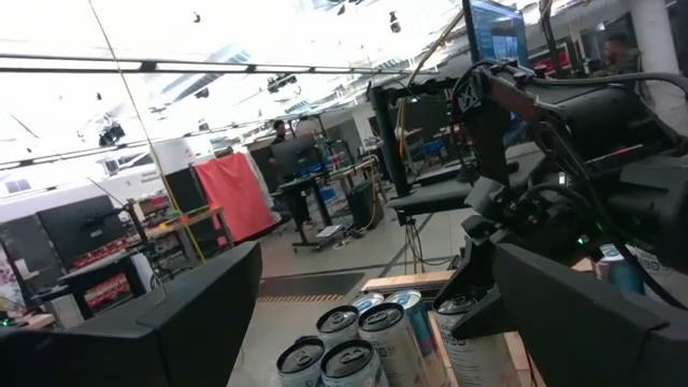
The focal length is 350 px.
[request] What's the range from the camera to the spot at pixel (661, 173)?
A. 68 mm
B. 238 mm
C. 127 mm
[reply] B
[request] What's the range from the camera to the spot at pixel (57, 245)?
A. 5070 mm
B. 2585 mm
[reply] B
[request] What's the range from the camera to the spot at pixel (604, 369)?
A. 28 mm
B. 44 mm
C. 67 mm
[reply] C
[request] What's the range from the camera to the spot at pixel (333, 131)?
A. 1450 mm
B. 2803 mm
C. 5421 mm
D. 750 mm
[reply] C
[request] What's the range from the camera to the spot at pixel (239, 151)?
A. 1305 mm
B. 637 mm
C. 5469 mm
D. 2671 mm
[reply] C
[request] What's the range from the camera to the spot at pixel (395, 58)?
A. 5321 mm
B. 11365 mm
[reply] A
